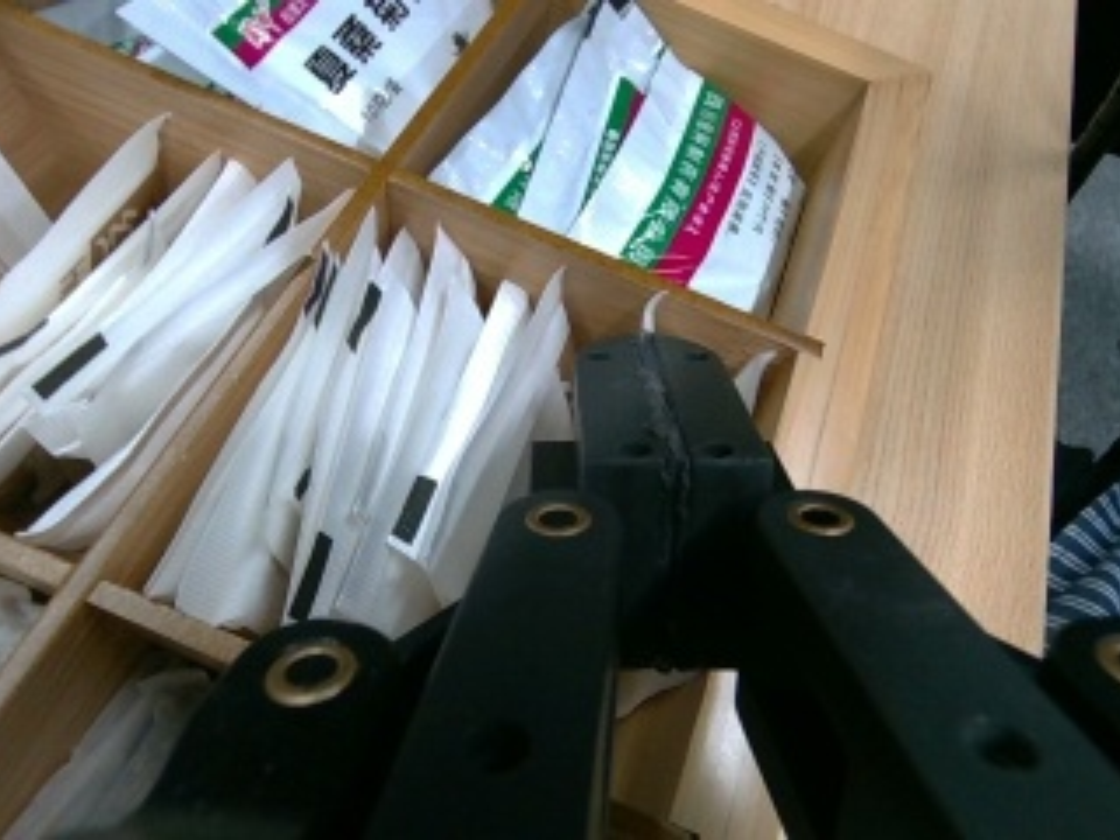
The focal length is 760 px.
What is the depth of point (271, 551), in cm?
8.6
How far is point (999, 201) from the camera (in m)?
0.26
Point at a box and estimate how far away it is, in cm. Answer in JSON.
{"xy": [61, 96], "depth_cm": 12.0}
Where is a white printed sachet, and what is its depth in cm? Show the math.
Position in the image: (694, 204)
Opposite edges: (623, 146), (789, 236)
Span in pixels = sqrt((789 - 623)^2 + (236 - 146)^2) = 189 px
Physical span ≈ 3.8 cm
Depth = focal length * physical span / span in pixels = 760 * 3.8 / 189 = 15.3 cm
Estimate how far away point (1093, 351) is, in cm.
129.2
